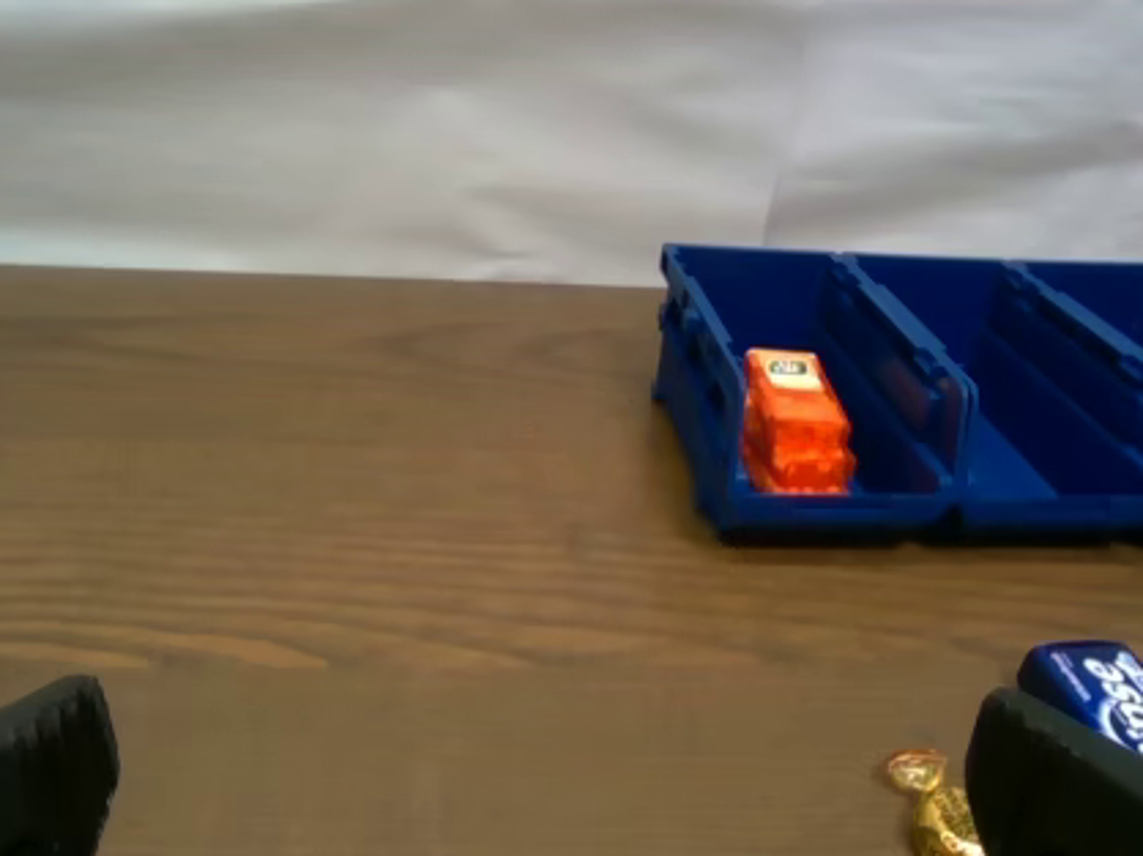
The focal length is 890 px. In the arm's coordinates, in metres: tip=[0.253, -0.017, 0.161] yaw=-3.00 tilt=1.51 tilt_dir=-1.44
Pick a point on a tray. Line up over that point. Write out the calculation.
Tray: pixel (1034, 469)
Where the gripper would land: below the image
Offset right in the image ~ 0.259 m
Offset up in the image ~ 0.330 m
Image right, in the arm's axes = (cos(yaw), sin(yaw)) = (cos(-3.00), sin(-3.00)) = (-0.990, -0.141)
Image up, in the arm's axes = (-sin(yaw), cos(yaw)) = (0.141, -0.990)
Move = offset right * image right + offset up * image up = 0.259 * (-0.990, -0.141) + 0.330 * (0.141, -0.990) = (-0.210, -0.363) m
Target = tip + move = (0.253, -0.017) + (-0.210, -0.363) = (0.043, -0.380) m
Distance to move = sqrt((-0.210)**2 + (-0.363)**2) = 0.419 m
Lined up before the move (within 0.02 m)? 0.419 >= 0.02, so no
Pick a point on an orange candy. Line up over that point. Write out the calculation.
Orange candy: pixel (794, 425)
Where the gripper would land: below the image
Offset right in the image ~ 0.117 m
Offset up in the image ~ 0.290 m
Image right, in the arm's axes = (cos(yaw), sin(yaw)) = (cos(-3.00), sin(-3.00)) = (-0.990, -0.141)
Image up, in the arm's axes = (-sin(yaw), cos(yaw)) = (0.141, -0.990)
Move = offset right * image right + offset up * image up = 0.117 * (-0.990, -0.141) + 0.290 * (0.141, -0.990) = (-0.075, -0.304) m
Target = tip + move = (0.253, -0.017) + (-0.075, -0.304) = (0.178, -0.321) m
Distance to move = sqrt((-0.075)**2 + (-0.304)**2) = 0.313 m
Lined up before the move (within 0.02 m)? 0.313 >= 0.02, so no
